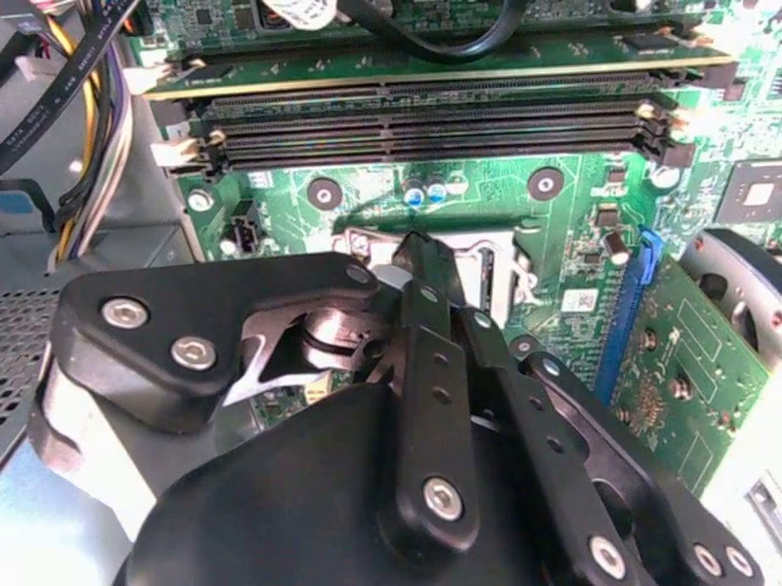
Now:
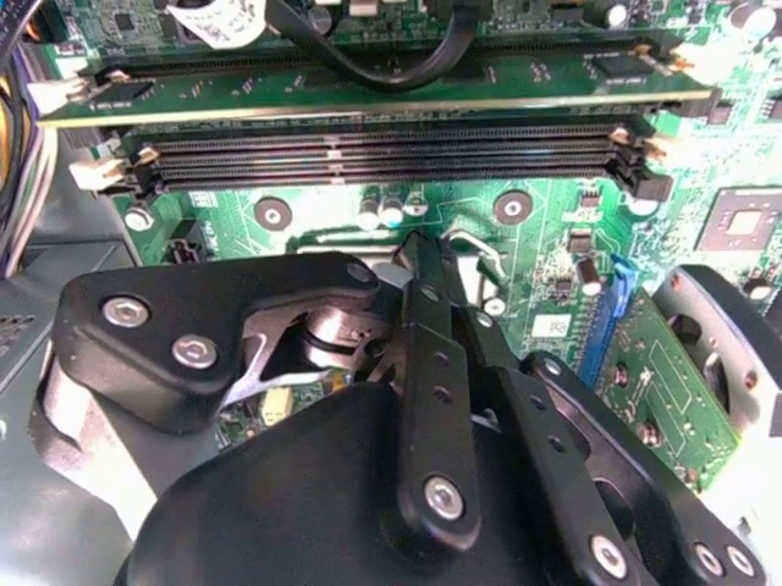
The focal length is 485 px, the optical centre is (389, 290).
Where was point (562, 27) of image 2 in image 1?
[592, 14]
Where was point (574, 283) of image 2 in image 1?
[602, 257]
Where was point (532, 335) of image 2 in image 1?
[561, 309]
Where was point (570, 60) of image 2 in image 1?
[602, 40]
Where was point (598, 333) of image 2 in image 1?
[625, 303]
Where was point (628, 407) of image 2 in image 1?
[658, 368]
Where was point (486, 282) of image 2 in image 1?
[520, 257]
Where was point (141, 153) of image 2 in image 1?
[211, 135]
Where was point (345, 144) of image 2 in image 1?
[396, 123]
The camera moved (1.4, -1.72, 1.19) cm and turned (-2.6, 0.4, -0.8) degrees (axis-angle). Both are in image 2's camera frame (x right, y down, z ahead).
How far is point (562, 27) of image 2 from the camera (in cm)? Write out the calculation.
In image 1: (592, 14)
Lens distortion: small
Corrected for the turn = (592, 14) rotated by (2.6, -0.4, 0.8) degrees = (598, -12)
Shift in y = -12 − 27 = -39 px
Pixels from centre = -12 − 290 = -302 px
Depth = (focal length × move down − pixels from centre × move ahead) ÷ shift = (485 × (-1.72) − (-302) × 1.19) ÷ (-39) = (-834.2 − (-359.38)) ÷ (-39) = -474.82 ÷ (-39) = 12.2 cm
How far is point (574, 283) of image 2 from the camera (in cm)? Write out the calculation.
In image 1: (602, 257)
Lens distortion: small
Corrected for the turn = (602, 257) rotated by (2.6, -0.4, 0.8) degrees = (599, 238)
Shift in y = 238 − 283 = -45 px
Pixels from centre = 238 − 290 = -52 px
Depth = (focal length × move down − pixels from centre × move ahead) ÷ shift = (485 × (-1.72) − (-52) × 1.19) ÷ (-45) = (-834.2 − (-61.88)) ÷ (-45) = -772.32 ÷ (-45) = 17.2 cm
